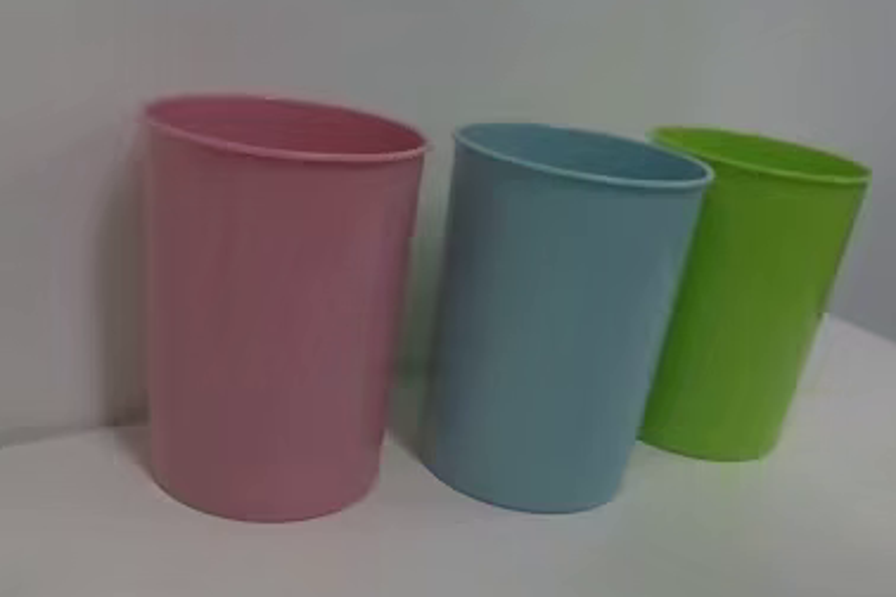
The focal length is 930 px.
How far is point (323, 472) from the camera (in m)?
0.556
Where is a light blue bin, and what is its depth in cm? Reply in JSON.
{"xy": [565, 318], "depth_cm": 55.0}
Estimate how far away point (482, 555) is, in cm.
55.5
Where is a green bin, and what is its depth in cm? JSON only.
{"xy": [743, 294], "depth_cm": 64.8}
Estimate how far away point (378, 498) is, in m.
0.598
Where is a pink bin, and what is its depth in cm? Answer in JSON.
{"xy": [278, 309], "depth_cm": 49.9}
